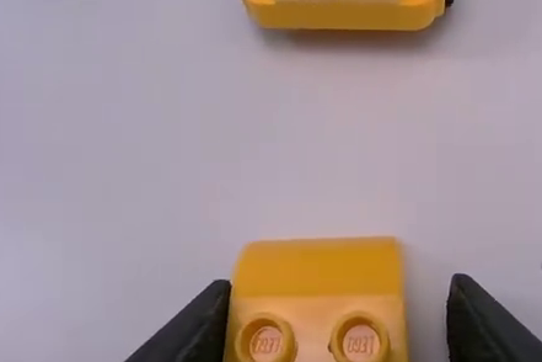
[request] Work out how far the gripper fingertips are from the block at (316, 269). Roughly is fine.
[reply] 1 cm.
